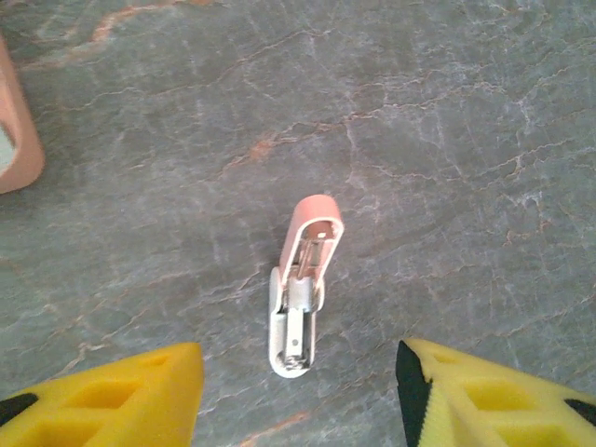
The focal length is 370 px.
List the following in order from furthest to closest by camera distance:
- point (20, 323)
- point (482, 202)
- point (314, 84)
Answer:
point (482, 202)
point (314, 84)
point (20, 323)

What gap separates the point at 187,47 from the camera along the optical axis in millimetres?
223

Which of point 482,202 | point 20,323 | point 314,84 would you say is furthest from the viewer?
point 482,202

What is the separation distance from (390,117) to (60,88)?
205 mm

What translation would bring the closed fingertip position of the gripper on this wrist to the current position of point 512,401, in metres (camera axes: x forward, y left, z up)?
(-0.026, -0.040, 0.001)

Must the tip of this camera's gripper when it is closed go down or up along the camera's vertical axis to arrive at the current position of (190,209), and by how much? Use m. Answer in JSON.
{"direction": "up", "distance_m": 0.043}

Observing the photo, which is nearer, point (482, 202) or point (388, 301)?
point (388, 301)

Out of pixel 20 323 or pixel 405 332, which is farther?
pixel 405 332

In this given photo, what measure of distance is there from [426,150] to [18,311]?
0.27 metres

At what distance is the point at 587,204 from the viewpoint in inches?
11.39

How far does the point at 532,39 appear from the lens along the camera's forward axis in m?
0.29

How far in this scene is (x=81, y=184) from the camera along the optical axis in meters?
0.20

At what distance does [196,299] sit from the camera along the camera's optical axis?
8.50 inches

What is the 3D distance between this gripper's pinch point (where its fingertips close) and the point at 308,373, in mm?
148

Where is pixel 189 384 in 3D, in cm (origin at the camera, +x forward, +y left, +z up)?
(8.7, 2.5, -3.8)

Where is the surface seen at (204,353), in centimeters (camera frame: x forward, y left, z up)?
(21.5, 5.2, -7.6)

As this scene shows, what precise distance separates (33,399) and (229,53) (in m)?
0.21

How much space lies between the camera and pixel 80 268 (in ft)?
0.66

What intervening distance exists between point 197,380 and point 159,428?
2.3 centimetres

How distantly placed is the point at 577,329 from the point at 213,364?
27.4 cm

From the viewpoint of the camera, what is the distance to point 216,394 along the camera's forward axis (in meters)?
0.21

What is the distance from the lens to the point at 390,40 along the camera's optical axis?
256 mm

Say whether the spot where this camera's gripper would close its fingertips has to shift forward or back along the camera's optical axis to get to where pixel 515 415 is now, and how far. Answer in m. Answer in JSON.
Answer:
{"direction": "back", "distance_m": 0.036}

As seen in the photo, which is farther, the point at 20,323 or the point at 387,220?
the point at 387,220

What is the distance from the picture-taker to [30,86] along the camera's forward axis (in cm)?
20.2

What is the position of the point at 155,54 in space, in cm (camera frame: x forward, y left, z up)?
(21.9, 8.3, 10.2)

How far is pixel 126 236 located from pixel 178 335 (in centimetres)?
6.5
